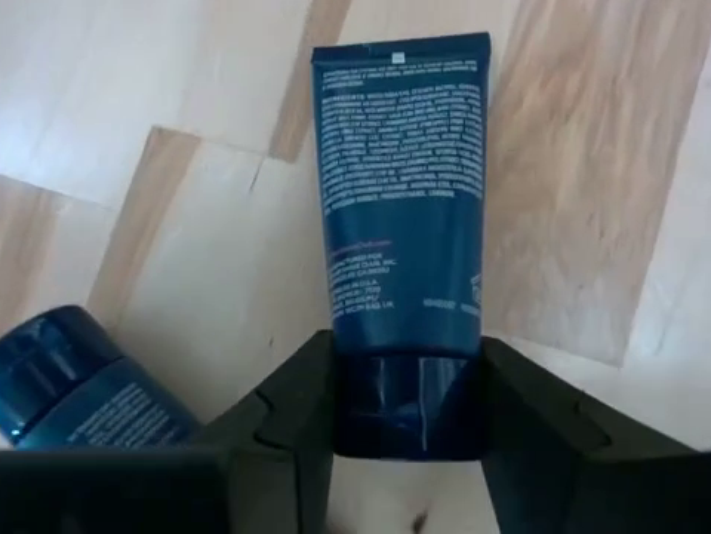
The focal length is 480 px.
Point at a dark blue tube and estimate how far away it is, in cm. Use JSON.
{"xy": [402, 221], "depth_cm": 9.7}
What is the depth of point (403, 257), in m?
0.095
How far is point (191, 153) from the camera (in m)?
0.130
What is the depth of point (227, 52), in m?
0.132
